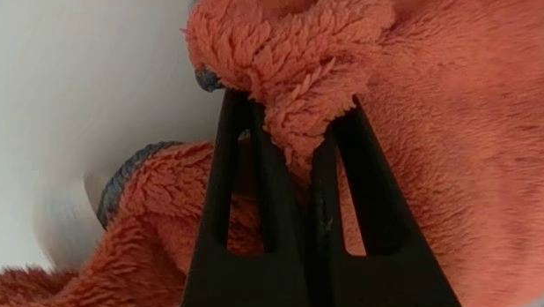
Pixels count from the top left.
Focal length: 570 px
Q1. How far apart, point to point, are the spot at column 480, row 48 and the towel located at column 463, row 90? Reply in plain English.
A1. Approximately 11 mm.

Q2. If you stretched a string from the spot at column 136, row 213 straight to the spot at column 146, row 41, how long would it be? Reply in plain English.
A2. About 57 mm, straight-line.

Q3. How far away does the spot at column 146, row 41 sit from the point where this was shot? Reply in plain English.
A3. 161 mm or so.

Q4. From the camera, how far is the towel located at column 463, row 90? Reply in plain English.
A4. 146 mm or so.

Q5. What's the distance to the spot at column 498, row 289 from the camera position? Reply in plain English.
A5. Depth: 153 mm.

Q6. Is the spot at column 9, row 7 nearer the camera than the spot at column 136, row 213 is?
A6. No

